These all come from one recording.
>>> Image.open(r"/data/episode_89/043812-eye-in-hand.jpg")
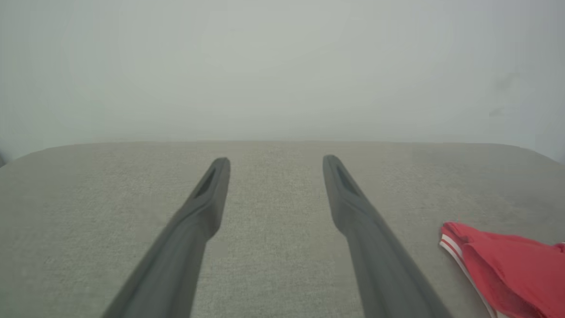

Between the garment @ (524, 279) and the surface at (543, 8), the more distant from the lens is the surface at (543, 8).
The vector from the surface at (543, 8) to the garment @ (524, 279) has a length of 29.4 in.
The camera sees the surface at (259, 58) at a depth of 20.9 in.
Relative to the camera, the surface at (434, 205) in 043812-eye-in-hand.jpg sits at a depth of 12.2 in.
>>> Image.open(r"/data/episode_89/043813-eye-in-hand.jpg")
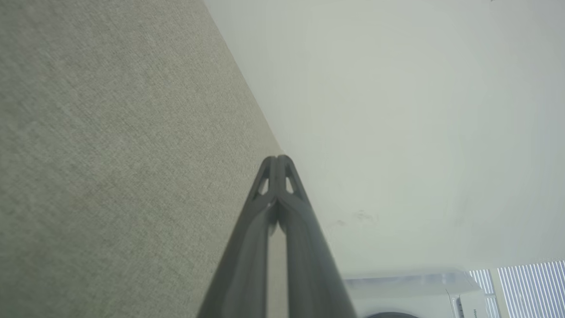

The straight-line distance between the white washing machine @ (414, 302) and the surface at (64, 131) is 57.7 in.
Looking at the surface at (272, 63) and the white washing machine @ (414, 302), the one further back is the white washing machine @ (414, 302).
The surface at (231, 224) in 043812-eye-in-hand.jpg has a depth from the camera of 10.6 in.
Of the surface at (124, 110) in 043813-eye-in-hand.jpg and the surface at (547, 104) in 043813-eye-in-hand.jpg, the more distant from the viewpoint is the surface at (547, 104) in 043813-eye-in-hand.jpg.
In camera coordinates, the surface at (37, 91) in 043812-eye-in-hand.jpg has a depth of 20.6 in.
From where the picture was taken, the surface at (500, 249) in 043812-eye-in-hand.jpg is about 9.4 in away.
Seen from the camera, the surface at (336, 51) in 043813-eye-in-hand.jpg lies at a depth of 21.1 in.
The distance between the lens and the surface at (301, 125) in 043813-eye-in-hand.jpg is 26.4 in.
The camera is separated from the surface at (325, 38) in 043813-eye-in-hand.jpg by 20.5 in.
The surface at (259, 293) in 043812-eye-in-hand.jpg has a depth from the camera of 8.3 in.
